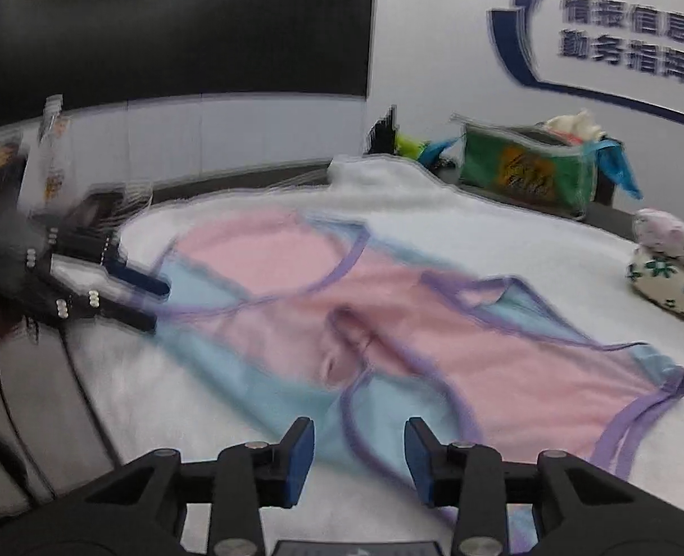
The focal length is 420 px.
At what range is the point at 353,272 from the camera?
1.283 feet

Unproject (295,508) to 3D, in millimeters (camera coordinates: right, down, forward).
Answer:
(-21, 99, 161)

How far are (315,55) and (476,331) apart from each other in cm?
251.4

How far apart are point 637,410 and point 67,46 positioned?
225.1cm

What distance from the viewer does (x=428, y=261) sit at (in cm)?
42.5

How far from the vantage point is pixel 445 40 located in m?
2.758

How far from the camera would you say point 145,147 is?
187.5 cm

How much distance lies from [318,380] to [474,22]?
10.350 ft

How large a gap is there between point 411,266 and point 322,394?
20.2 centimetres

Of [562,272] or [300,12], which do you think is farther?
[300,12]

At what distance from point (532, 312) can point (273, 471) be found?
30.2cm

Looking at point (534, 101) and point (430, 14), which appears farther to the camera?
point (430, 14)

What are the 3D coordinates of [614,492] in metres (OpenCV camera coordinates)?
(0.054, 0.041, 0.062)

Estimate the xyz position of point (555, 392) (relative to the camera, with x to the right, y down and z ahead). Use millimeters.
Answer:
(138, 71, 237)

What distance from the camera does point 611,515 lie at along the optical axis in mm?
53

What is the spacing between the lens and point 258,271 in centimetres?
39.1

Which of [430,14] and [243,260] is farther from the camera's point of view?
[430,14]

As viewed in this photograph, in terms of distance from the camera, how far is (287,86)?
231.3cm

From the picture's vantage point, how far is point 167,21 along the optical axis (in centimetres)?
170.5

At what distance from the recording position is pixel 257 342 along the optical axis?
0.921ft

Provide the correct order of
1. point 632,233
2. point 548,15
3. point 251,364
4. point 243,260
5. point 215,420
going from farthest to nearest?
point 548,15, point 632,233, point 243,260, point 251,364, point 215,420

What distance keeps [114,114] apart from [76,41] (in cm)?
45.3

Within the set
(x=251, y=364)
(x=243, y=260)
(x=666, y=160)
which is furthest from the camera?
(x=666, y=160)
